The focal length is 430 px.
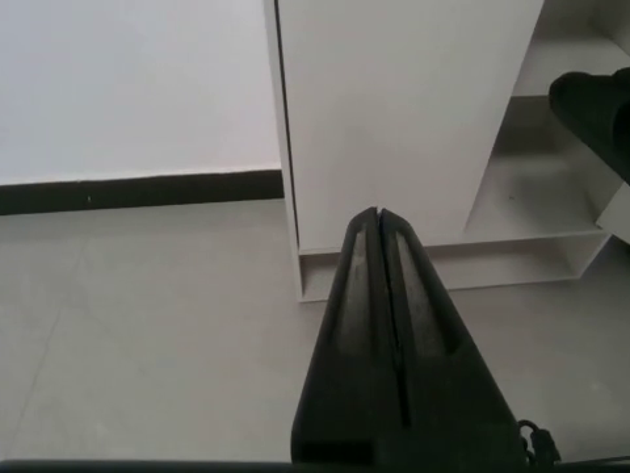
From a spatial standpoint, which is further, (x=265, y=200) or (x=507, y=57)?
(x=265, y=200)

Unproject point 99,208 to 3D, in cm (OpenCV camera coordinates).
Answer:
(-35.2, -4.6, 71.8)

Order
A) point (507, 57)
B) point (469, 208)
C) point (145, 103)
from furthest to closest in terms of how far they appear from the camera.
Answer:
point (145, 103) > point (469, 208) > point (507, 57)

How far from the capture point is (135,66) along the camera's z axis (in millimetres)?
574

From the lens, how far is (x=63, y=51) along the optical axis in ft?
1.826

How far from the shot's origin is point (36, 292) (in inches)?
25.40

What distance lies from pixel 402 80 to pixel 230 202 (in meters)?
0.423

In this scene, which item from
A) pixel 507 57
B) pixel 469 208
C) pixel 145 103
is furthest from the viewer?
pixel 145 103

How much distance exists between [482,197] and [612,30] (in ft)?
0.850

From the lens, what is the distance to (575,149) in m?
0.598

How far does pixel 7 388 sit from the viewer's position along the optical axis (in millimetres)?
567

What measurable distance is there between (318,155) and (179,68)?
0.284 metres

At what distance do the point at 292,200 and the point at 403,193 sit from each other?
122 mm

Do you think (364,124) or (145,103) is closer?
(364,124)

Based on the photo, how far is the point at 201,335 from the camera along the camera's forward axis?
0.600 m

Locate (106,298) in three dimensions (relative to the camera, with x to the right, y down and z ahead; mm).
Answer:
(-302, 91, 636)

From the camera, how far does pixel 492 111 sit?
0.395 metres

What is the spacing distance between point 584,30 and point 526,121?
0.151 m

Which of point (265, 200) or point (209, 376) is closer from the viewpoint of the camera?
point (209, 376)

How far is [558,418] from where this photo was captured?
516mm

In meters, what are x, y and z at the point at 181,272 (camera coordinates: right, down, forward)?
(-0.201, 0.055, 0.658)

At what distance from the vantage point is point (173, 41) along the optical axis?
55.5 centimetres

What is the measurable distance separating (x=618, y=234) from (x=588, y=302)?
0.140 metres
